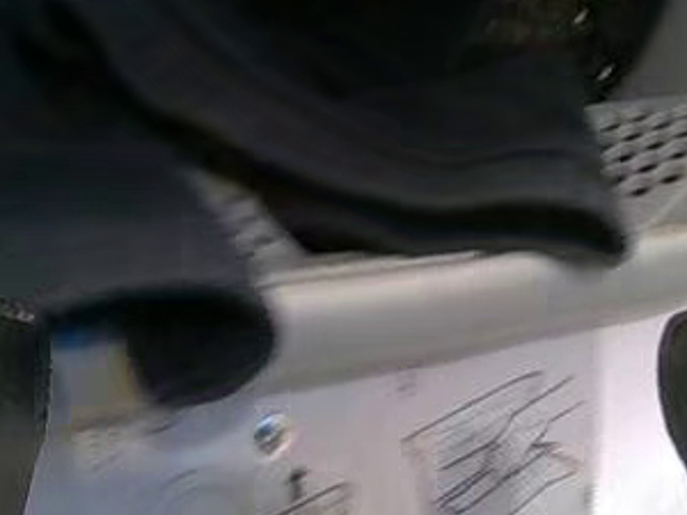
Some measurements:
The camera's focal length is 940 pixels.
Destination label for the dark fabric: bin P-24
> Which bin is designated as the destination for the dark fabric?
The dark fabric is designated for bin P-24.
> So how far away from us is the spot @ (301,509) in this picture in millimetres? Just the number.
173
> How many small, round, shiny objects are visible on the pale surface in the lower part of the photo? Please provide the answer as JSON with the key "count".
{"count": 1}
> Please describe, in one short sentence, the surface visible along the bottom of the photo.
It is a pale, whitish surface bearing dark line markings.
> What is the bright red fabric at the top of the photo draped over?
The fabric is dark, not bright red; it is draped over a pale edge.
